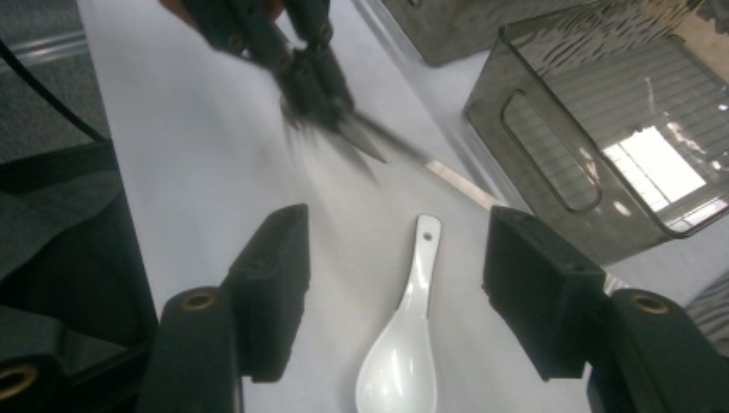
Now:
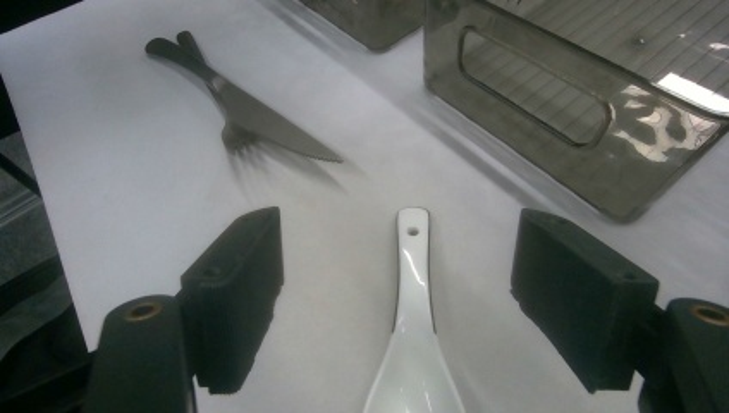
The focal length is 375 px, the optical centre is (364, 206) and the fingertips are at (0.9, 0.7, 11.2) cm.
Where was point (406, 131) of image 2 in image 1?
[439, 148]
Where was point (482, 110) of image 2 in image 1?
[503, 150]
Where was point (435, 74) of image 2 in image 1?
[474, 103]
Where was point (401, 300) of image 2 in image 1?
[407, 291]
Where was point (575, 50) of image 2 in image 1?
[592, 146]
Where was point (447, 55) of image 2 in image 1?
[491, 96]
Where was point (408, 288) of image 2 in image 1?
[414, 282]
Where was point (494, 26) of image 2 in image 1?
[541, 103]
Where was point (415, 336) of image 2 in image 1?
[411, 318]
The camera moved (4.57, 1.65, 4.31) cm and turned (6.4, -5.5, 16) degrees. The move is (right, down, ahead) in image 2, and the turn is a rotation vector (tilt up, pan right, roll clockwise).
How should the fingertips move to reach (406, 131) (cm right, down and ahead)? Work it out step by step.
Same point in image 1: (439, 148)
Lens distortion: small
Without the rotation = (439, 148) rotated by (-6.4, 5.5, -16) degrees = (462, 166)
Parallax in x = 462 − 406 = 56 px
Pixels from centre = 462 − 364 = 98 px
Depth = (focal length × move right − pixels from centre × move ahead) / parallax = (375 × 4.57 − 98 × 4.31) / 56 = (1713.75 − 422.38) / 56 = 1291.37 / 56 = 23.1 cm
Right of the camera = (x − centre x) × depth / focal length = (406 − 364) × 23.1 / 375 = 2.6 cm
Down from the camera = (y − centre y) × depth / focal length = (131 − 206) × 23.1 / 375 = -4.6 cm
From the fingertips = (right, down, depth) − fingertips = (2.6, -4.6, 23.1) − (0.9, 0.7, 11.2) = (1.7, -5.3, 11.9) cm
Between the fingers? no
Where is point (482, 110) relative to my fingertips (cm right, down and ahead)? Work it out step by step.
Same point in image 1: (503, 150)
Lens distortion: small
Without the rotation = (503, 150) rotated by (-6.4, 5.5, -16) degrees = (527, 149)
Parallax in x = 527 − 482 = 45 px
Pixels from centre = 527 − 364 = 163 px
Depth = (focal length × move right − pixels from centre × move ahead) / parallax = (375 × 4.57 − 163 × 4.31) / 45 = (1713.75 − 702.53) / 45 = 1011.22 / 45 = 22.5 cm
Right of the camera = (x − centre x) × depth / focal length = (482 − 364) × 22.5 / 375 = 7.1 cm
Down from the camera = (y − centre y) × depth / focal length = (110 − 206) × 22.5 / 375 = -5.8 cm
From the fingertips = (right, down, depth) − fingertips = (7.1, -5.8, 22.5) − (0.9, 0.7, 11.2) = (6.2, -6.5, 11.3) cm
Between the fingers? no
